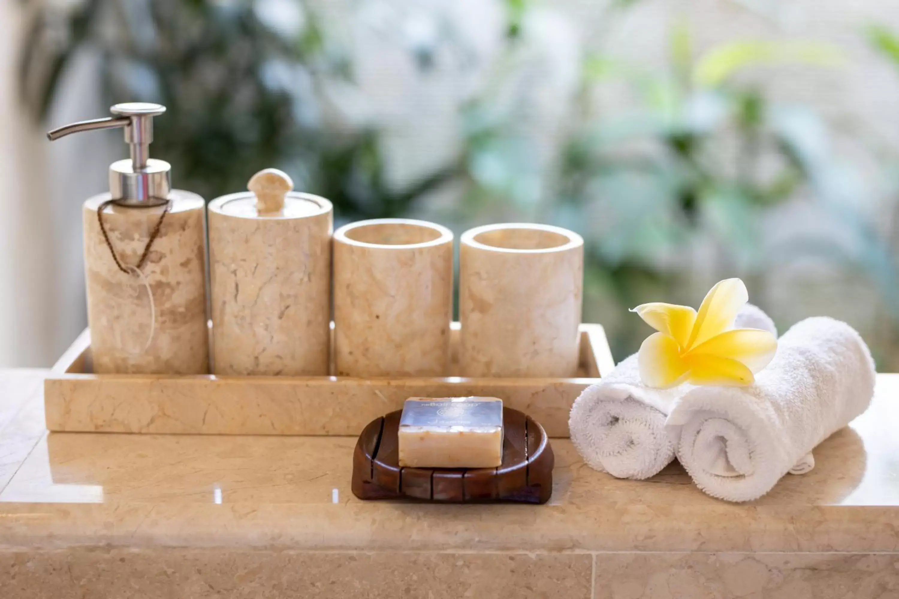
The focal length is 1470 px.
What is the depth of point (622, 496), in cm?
84.5
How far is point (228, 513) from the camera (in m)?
0.823
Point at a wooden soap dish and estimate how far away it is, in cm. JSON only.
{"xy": [455, 483], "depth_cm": 80.9}
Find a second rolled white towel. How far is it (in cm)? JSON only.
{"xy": [635, 415], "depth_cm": 85.8}
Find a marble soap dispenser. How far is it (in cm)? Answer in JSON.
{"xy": [145, 259], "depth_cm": 91.0}
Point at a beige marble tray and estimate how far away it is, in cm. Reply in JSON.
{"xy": [287, 395], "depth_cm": 92.0}
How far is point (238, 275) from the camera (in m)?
0.915
